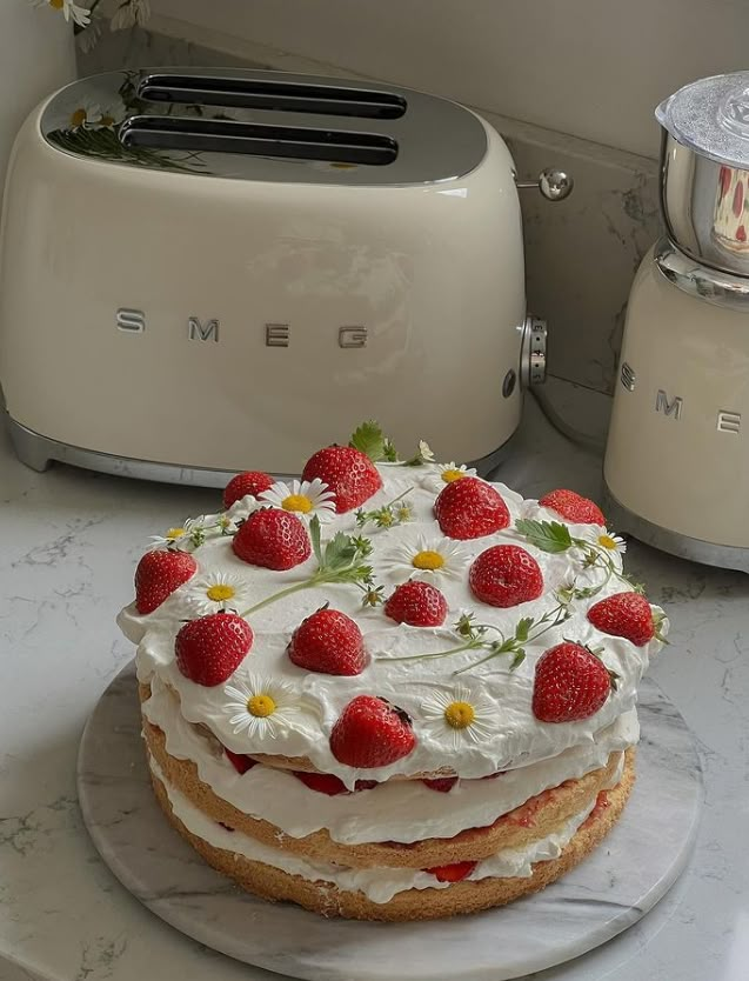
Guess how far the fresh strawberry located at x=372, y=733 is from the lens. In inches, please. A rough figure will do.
35 inches
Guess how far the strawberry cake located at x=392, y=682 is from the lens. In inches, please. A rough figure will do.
36 inches
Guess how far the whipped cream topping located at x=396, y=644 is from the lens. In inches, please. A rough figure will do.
37 inches
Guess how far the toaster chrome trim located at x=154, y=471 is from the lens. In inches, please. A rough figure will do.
47 inches
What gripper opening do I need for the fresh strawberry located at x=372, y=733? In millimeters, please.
33 millimeters
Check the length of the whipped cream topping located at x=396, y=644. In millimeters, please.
222 millimeters
